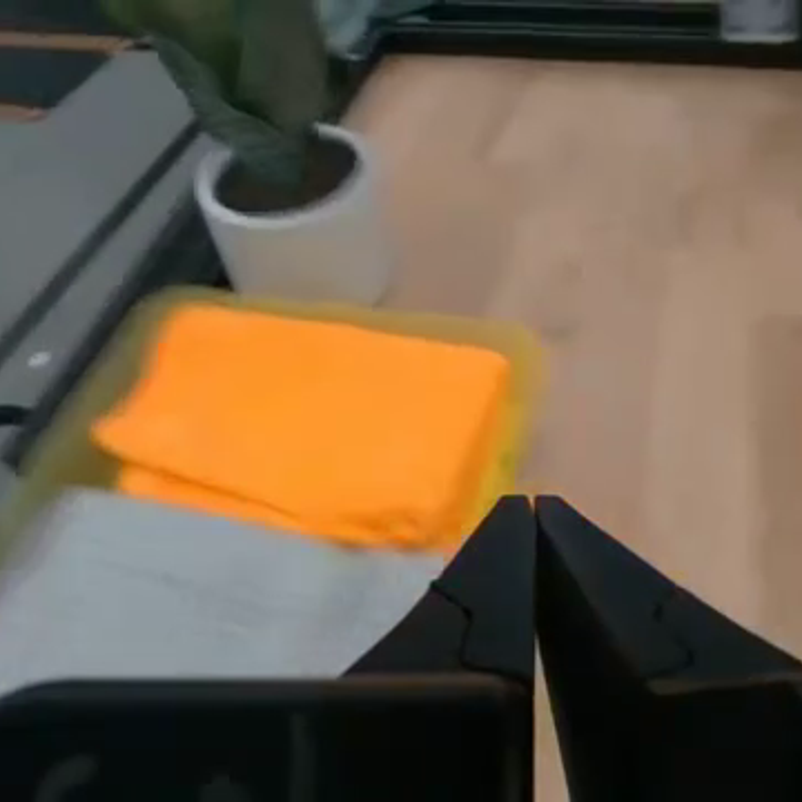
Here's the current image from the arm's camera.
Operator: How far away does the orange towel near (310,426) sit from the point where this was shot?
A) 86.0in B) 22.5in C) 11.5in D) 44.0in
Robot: C
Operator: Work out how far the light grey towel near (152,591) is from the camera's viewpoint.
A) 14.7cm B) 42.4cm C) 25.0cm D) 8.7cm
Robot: C
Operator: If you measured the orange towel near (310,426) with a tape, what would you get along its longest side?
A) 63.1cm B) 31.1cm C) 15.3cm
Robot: C
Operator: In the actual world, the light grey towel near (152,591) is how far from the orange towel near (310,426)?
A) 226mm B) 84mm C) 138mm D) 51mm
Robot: B
